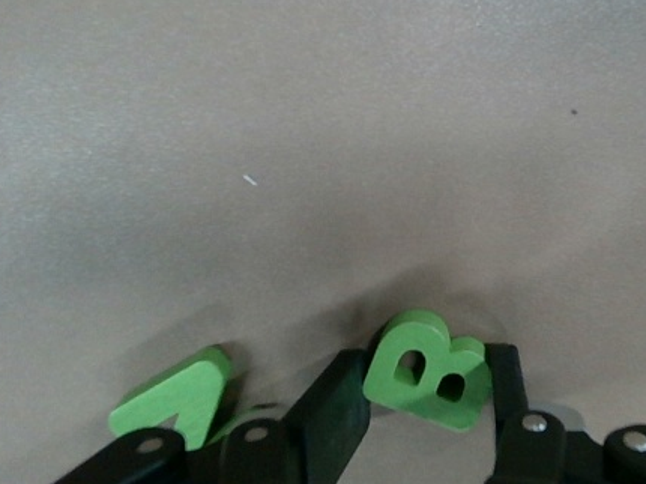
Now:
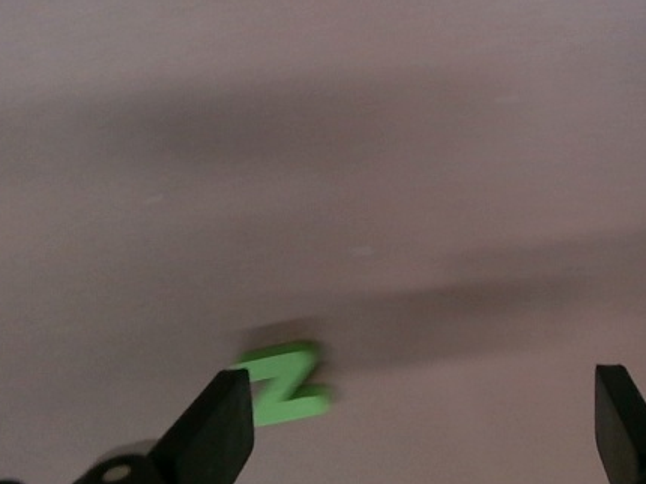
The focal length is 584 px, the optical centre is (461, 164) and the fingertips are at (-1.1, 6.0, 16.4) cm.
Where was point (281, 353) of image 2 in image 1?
[184, 368]
